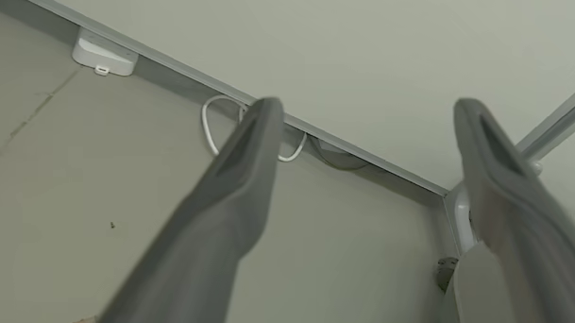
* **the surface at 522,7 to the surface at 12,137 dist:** 73.8 cm
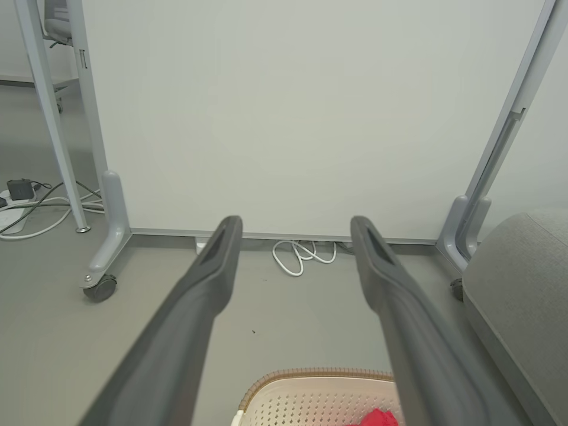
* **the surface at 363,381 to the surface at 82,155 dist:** 160.3 cm
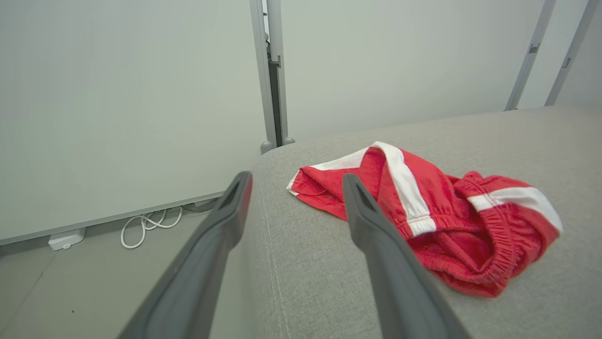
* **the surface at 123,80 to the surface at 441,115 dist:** 108.2 cm
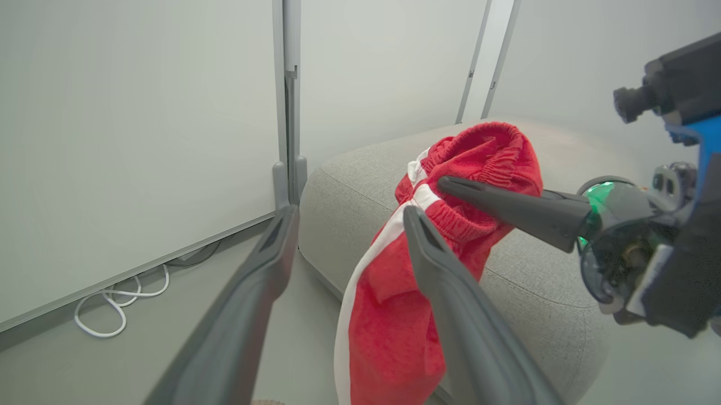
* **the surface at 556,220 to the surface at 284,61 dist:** 71.6 cm
